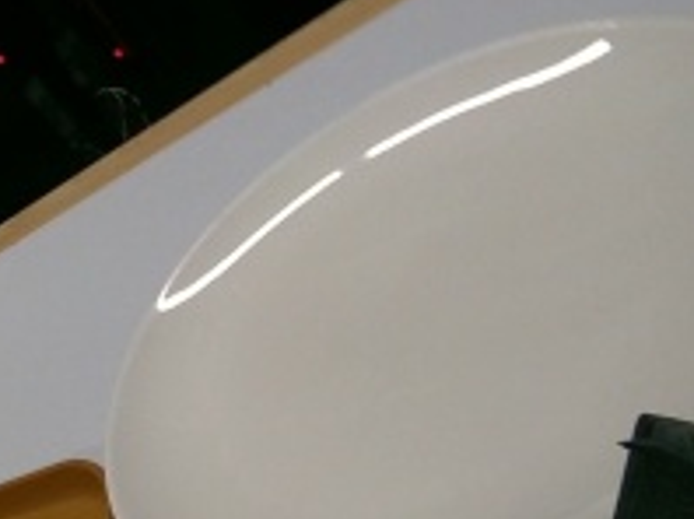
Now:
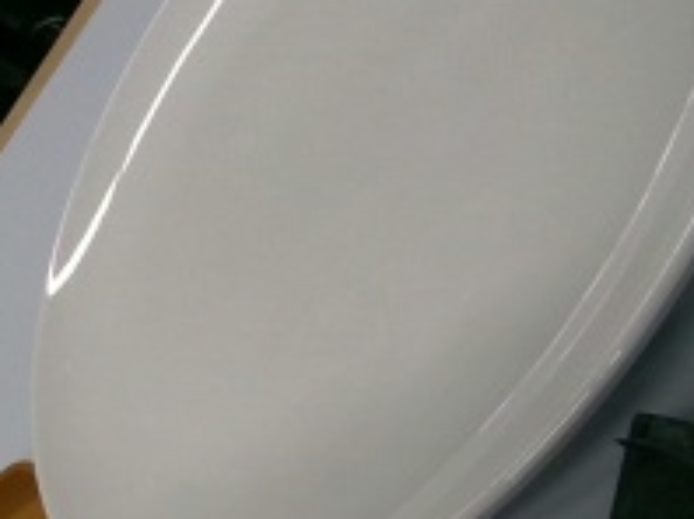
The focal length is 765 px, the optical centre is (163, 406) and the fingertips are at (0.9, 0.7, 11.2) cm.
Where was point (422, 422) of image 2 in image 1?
[502, 507]
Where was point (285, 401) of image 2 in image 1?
[369, 465]
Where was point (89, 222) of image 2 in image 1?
[204, 273]
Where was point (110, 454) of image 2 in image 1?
[184, 471]
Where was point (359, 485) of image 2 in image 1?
out of view
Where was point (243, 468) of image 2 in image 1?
[317, 509]
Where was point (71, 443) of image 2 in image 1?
[149, 452]
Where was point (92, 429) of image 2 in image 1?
[171, 446]
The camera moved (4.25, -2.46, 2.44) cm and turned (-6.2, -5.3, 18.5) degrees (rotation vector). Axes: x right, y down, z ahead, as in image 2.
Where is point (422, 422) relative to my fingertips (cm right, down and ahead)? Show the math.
Same point in image 1: (502, 507)
Lens distortion: small
Without the rotation = (502, 507) rotated by (6.2, 5.3, -18.5) degrees = (591, 298)
Shift in x = 591 − 422 = 169 px
Pixels from centre = 591 − 163 = 428 px
Depth = (focal length × move right − pixels from centre × move ahead) / shift = (765 × 4.25 − 428 × 2.44) / 169 = (3251.25 − 1044.32) / 169 = 2206.93 / 169 = 13.1 cm
Right of the camera = (x − centre x) × depth / focal length = (422 − 163) × 13.1 / 765 = 4.4 cm
Down from the camera = (y − centre y) × depth / focal length = (422 − 406) × 13.1 / 765 = 0.3 cm
From the fingertips = (right, down, depth) − fingertips = (4.4, 0.3, 13.1) − (0.9, 0.7, 11.2) = (3.5, -0.4, 1.9) cm
Between the fingers? no
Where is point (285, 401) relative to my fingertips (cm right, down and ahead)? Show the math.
Same point in image 1: (369, 465)
Lens distortion: small
Without the rotation = (369, 465) rotated by (6.2, 5.3, -18.5) degrees = (441, 302)
Shift in x = 441 − 285 = 156 px
Pixels from centre = 441 − 163 = 278 px
Depth = (focal length × move right − pixels from centre × move ahead) / shift = (765 × 4.25 − 278 × 2.44) / 156 = (3251.25 − 678.32) / 156 = 2572.93 / 156 = 16.5 cm
Right of the camera = (x − centre x) × depth / focal length = (285 − 163) × 16.5 / 765 = 2.6 cm
Down from the camera = (y − centre y) × depth / focal length = (401 − 406) × 16.5 / 765 = -0.1 cm
From the fingertips = (right, down, depth) − fingertips = (2.6, -0.1, 16.5) − (0.9, 0.7, 11.2) = (1.7, -0.8, 5.3) cm
Between the fingers? no
